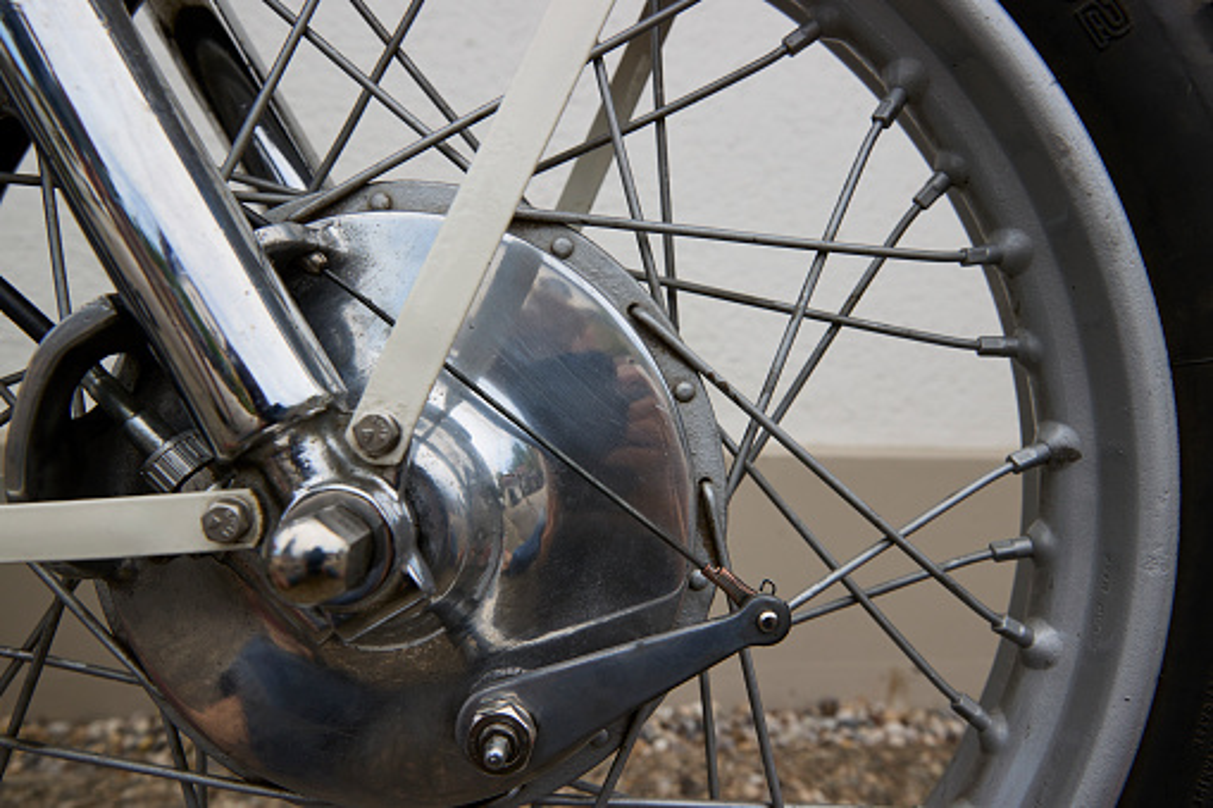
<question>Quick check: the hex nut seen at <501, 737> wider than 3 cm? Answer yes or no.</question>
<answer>No.</answer>
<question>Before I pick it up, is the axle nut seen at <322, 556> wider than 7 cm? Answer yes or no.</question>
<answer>No.</answer>
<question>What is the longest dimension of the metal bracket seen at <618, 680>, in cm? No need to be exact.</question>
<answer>About 10 cm.</answer>
